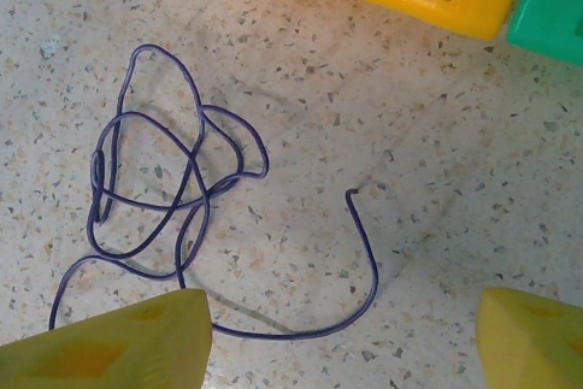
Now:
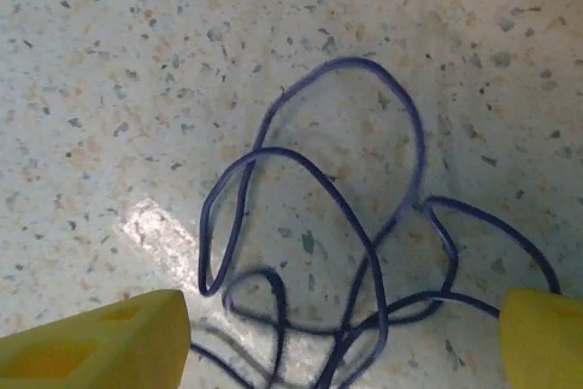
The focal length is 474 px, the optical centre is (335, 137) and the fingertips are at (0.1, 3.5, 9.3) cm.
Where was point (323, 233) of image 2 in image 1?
[166, 162]
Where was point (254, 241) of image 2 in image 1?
[126, 181]
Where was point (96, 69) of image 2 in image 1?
[20, 106]
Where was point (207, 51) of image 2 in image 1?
[86, 78]
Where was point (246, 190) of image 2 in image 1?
[116, 150]
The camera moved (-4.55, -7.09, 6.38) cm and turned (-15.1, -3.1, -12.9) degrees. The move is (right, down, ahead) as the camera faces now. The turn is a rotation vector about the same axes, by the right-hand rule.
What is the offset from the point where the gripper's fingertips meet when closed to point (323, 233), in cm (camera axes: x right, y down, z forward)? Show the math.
Match in image 1: (166, 162)
Lens distortion: small
With the camera's turn undone = (166, 162) rotated by (15.1, 3.1, 12.9) degrees = (202, 1)
Shift in y = 1 − 233 = -232 px
Pixels from centre = 1 − 137 = -136 px
Depth = (focal length × move down − pixels from centre × move ahead) ÷ shift = (474 × (-7.09) − (-136) × 6.38) ÷ (-232) = (-3360.66 − (-867.68)) ÷ (-232) = -2492.98 ÷ (-232) = 10.7 cm
Right of the camera = (x − centre x) × depth ÷ focal length = (323 − 335) × 10.7 ÷ 474 = -0.3 cm
Down from the camera = (y − centre y) × depth ÷ focal length = (233 − 137) × 10.7 ÷ 474 = 2.2 cm
From the fingertips = (right, down, depth) − fingertips = (-0.3, 2.2, 10.7) − (0.1, 3.5, 9.3) = (-0.4, -1.3, 1.4) cm
Between the fingers? no
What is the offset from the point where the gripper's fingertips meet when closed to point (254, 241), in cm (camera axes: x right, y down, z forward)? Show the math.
Match in image 1: (126, 181)
Lens distortion: small
With the camera's turn undone = (126, 181) rotated by (15.1, 3.1, 12.9) degrees = (161, 11)
Shift in y = 11 − 241 = -230 px
Pixels from centre = 11 − 137 = -126 px
Depth = (focal length × move down − pixels from centre × move ahead) ÷ shift = (474 × (-7.09) − (-126) × 6.38) ÷ (-230) = (-3360.66 − (-803.88)) ÷ (-230) = -2556.78 ÷ (-230) = 11.1 cm
Right of the camera = (x − centre x) × depth ÷ focal length = (254 − 335) × 11.1 ÷ 474 = -1.9 cm
Down from the camera = (y − centre y) × depth ÷ focal length = (241 − 137) × 11.1 ÷ 474 = 2.4 cm
From the fingertips = (right, down, depth) − fingertips = (-1.9, 2.4, 11.1) − (0.1, 3.5, 9.3) = (-2.0, -1.1, 1.8) cm
Between the fingers? no
